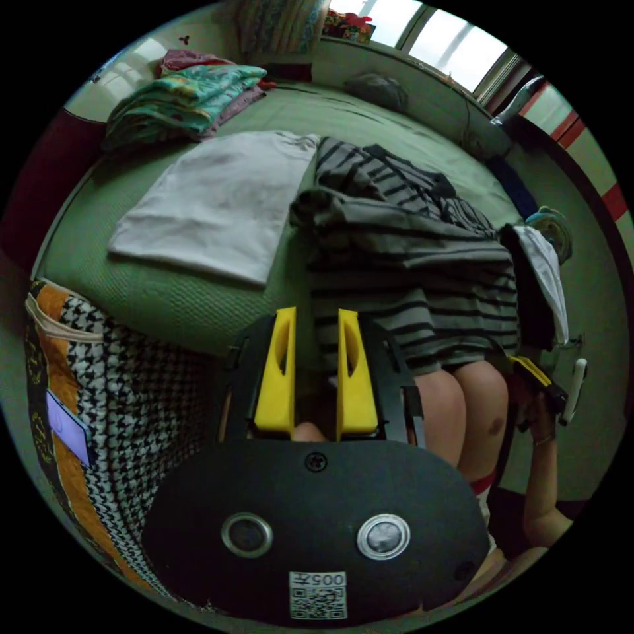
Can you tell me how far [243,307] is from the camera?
257mm

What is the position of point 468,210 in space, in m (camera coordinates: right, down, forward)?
(0.465, -0.351, 0.408)

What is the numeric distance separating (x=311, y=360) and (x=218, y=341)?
0.15 meters

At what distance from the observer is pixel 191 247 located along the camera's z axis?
0.781 ft

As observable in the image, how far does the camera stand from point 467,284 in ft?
1.04

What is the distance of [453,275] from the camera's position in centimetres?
31.4

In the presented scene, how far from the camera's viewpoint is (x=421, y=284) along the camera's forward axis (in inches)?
11.96

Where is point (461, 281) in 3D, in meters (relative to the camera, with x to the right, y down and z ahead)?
(0.294, -0.084, 0.317)

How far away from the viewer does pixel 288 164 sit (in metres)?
0.30

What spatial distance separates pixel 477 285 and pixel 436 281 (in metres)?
0.13

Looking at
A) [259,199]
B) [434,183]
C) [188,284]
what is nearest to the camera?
[188,284]

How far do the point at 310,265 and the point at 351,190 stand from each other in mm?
168

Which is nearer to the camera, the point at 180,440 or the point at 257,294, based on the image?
the point at 257,294

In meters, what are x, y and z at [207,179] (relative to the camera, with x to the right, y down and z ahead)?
(-0.229, -0.287, 0.264)

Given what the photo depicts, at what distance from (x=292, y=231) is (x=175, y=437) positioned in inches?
24.78

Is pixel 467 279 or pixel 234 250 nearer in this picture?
pixel 234 250

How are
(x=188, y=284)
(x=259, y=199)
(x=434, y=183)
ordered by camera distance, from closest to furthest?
1. (x=188, y=284)
2. (x=259, y=199)
3. (x=434, y=183)

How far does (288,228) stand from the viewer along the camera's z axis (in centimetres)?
29.3

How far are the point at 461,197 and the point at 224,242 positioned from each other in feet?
2.53

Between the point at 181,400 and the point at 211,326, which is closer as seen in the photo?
the point at 211,326

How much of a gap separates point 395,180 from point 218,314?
0.48 metres

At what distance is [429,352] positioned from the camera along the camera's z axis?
28.1cm

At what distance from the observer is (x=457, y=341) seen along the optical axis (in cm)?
30.1
